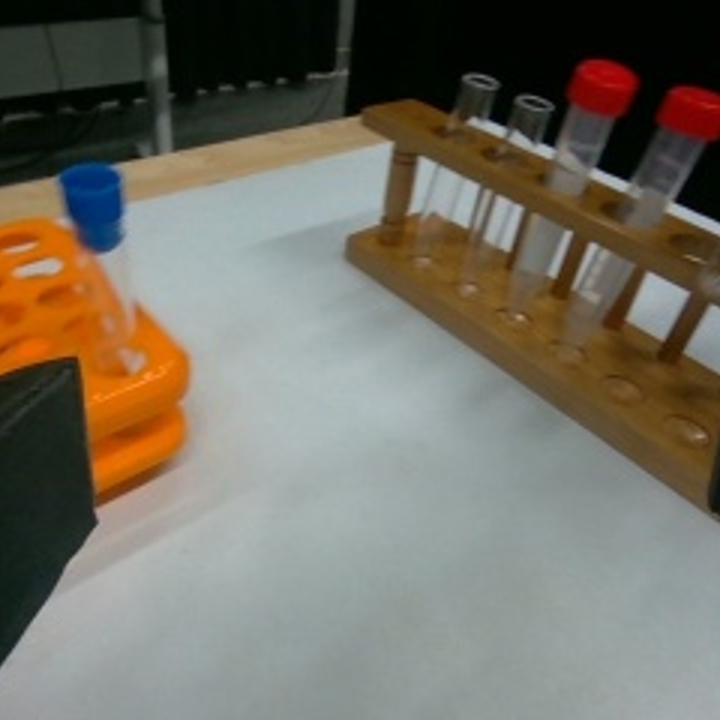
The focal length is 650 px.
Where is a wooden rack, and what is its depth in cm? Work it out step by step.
Location: (628, 385)
Edges: (570, 412), (652, 229)
Size in the image = sqrt((652 - 570)**2 + (412 - 229)**2) = 201 px
Physical size ~ 8.4 cm
Distance from the camera = focal length * physical size / size in the image = 650 * 8.4 / 201 = 27.2 cm
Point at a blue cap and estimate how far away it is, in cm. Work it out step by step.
Location: (88, 181)
Edges: (84, 162), (110, 249)
Size in the image = sqrt((110 - 84)**2 + (249 - 162)**2) = 91 px
Physical size ~ 2.3 cm
Distance from the camera = focal length * physical size / size in the image = 650 * 2.3 / 91 = 16.4 cm
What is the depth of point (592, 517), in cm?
24.4
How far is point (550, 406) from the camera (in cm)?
28.9
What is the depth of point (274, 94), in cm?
241.0
